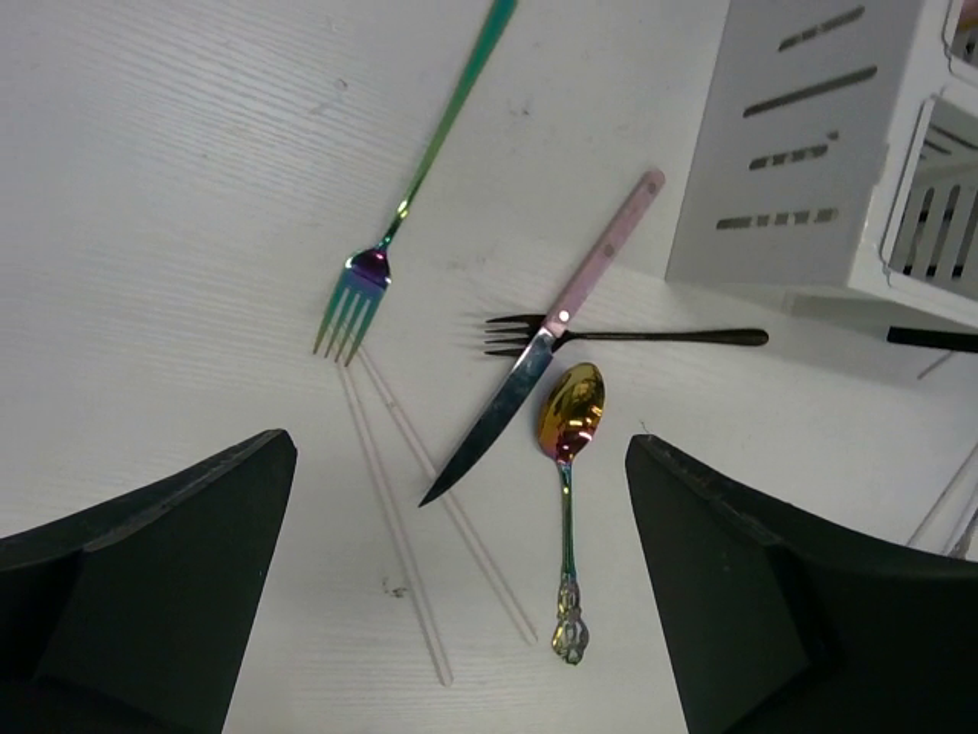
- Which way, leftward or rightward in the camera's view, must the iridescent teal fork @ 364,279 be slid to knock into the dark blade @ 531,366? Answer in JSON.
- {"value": "rightward"}
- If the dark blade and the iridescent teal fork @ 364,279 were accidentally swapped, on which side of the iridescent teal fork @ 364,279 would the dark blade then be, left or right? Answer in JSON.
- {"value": "left"}
